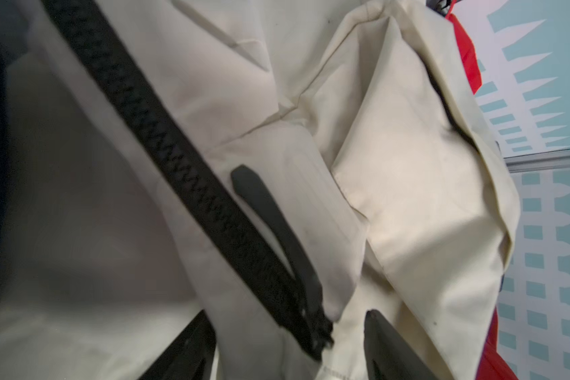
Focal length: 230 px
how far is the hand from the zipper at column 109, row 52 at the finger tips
approx 0.105 metres

